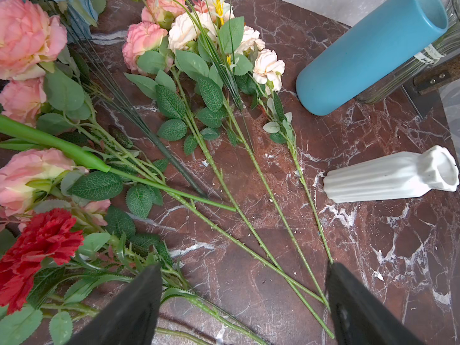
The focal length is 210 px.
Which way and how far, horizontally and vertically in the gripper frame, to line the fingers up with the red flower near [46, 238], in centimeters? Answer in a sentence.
Aligning the claw with the red flower near [46, 238] in the gripper's frame takes 15.8 cm to the left and 4.5 cm down.
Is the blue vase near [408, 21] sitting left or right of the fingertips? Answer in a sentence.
Aligning the TCP with the blue vase near [408, 21] requires a shift to the right.
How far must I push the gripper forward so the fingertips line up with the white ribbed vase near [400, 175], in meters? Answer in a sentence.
Along the gripper's pointing direction, the white ribbed vase near [400, 175] lies ahead of the fingertips by 0.174 m.
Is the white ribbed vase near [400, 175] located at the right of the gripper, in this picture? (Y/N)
Y
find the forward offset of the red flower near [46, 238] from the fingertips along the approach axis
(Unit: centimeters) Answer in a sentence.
The along-axis distance from the fingertips to the red flower near [46, 238] works out to 6.0 cm.
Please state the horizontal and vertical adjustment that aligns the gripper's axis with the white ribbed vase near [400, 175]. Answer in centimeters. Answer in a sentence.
The sideways and vertical offset from the gripper's axis to the white ribbed vase near [400, 175] is 20.6 cm to the right and 6.1 cm down.
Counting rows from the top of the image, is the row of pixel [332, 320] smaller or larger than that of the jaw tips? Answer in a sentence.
The row number is larger for pixel [332, 320].
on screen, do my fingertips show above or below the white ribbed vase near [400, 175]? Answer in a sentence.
The fingertips appear below the white ribbed vase near [400, 175] in the image.
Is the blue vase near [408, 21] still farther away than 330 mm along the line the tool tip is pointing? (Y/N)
N
